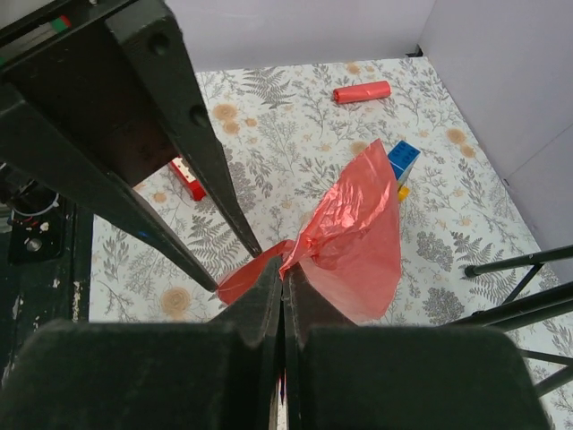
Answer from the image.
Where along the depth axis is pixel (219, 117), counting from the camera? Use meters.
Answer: around 0.656 m
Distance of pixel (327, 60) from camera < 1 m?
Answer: yes
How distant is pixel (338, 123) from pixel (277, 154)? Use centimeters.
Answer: around 14.4 cm
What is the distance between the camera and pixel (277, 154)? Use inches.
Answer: around 24.7 in
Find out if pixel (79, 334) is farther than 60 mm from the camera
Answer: no
